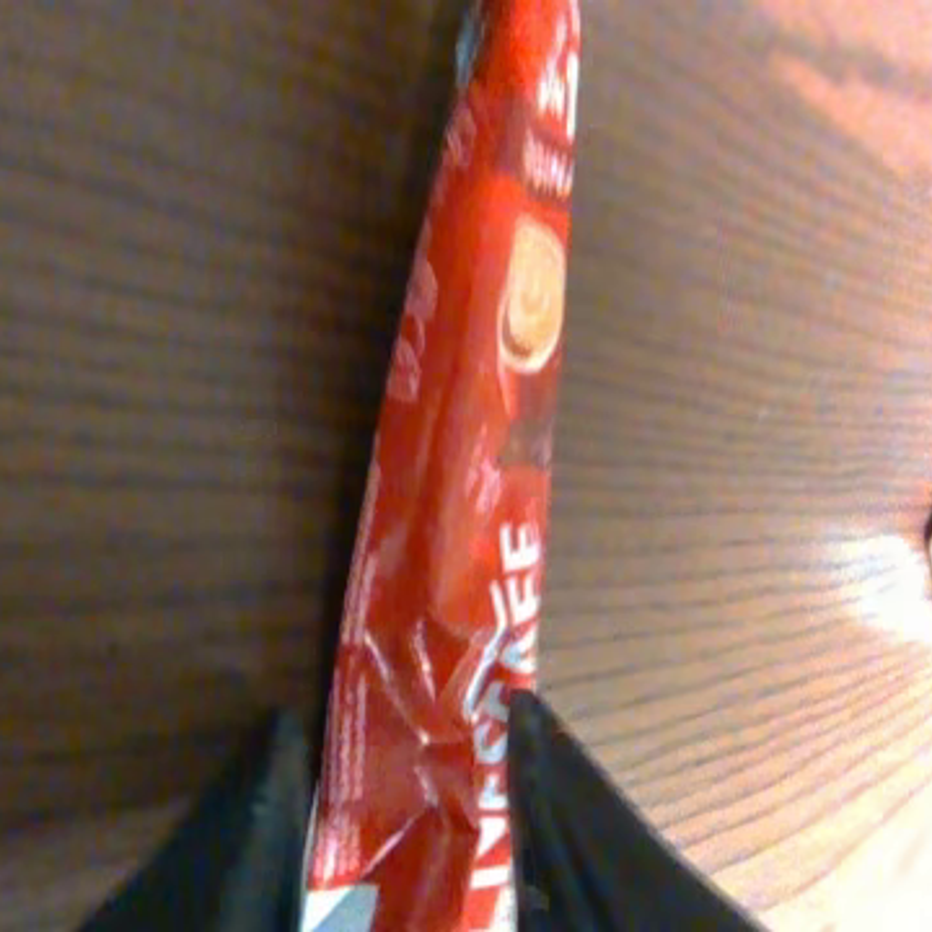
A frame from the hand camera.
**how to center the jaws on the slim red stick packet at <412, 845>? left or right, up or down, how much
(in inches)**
0.2 inches to the right, 0.2 inches down

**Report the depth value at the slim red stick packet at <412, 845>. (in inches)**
3.6 inches

